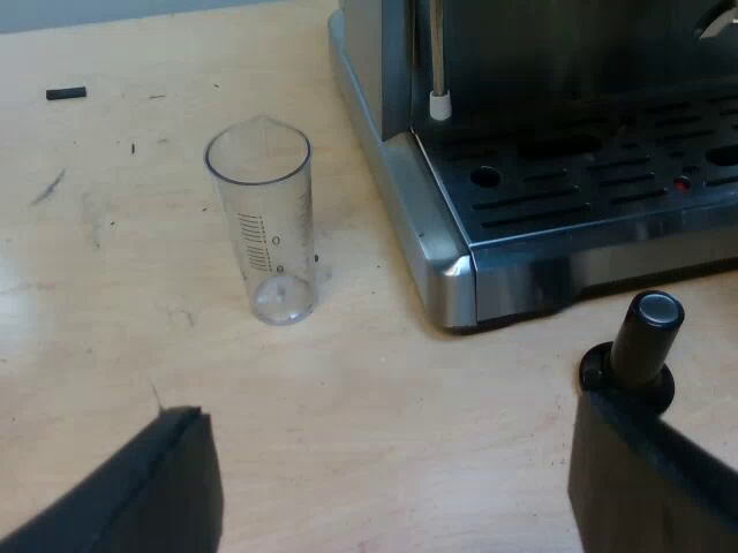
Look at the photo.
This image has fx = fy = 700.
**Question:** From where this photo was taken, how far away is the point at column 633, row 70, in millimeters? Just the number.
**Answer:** 462

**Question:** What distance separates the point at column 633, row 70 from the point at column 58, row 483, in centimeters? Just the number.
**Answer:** 42.1

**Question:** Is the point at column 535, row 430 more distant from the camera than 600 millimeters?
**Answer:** No.

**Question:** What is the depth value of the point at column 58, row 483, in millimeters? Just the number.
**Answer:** 354

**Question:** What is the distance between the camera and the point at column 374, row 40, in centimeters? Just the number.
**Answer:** 42.6

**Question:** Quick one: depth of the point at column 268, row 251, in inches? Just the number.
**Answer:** 14.4

